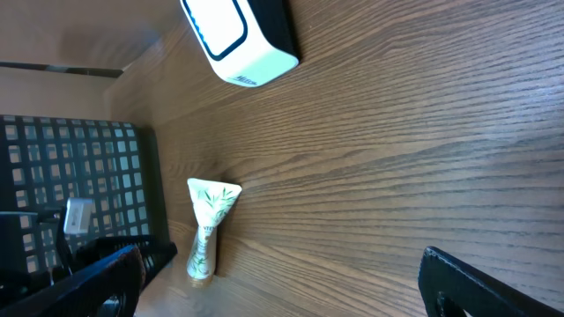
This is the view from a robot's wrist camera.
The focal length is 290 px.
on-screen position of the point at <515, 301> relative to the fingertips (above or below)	below
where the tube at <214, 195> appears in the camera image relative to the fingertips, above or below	above
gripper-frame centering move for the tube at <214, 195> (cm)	left 9.4; down 14.6
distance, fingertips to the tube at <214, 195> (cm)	32.6
